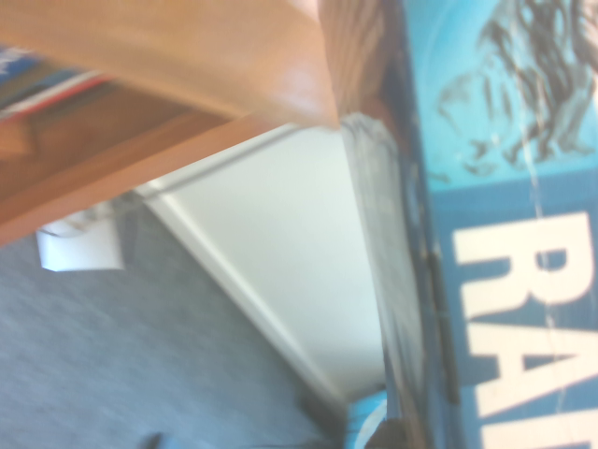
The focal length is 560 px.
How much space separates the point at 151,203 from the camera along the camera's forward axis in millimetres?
1746

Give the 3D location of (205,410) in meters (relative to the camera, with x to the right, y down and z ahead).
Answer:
(-0.285, 0.573, 1.708)

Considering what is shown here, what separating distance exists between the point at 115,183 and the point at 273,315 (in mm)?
1702

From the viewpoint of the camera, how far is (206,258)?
1.903 m

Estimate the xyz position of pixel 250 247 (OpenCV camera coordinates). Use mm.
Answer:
(-165, 95, 1886)

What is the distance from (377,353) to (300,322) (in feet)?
1.038

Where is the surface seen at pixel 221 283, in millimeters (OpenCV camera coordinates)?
(-270, 224, 1953)

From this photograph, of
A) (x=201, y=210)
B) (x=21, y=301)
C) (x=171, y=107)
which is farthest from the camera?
(x=201, y=210)

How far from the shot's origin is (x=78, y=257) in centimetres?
144.9

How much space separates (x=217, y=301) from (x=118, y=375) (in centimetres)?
51.0

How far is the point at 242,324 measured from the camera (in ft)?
6.611

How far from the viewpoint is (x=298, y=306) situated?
2036 millimetres

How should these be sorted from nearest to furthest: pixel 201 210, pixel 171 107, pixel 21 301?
pixel 171 107, pixel 21 301, pixel 201 210

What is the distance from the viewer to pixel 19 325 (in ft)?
4.134

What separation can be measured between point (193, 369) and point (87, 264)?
0.478 m

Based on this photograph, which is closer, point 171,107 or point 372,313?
point 171,107

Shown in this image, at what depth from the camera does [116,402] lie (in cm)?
143.2

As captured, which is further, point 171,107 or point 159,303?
point 159,303

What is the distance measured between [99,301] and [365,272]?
0.844 m

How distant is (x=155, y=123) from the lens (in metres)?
0.402

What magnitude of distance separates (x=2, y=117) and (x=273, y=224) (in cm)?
139.8

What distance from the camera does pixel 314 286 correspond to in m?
1.963
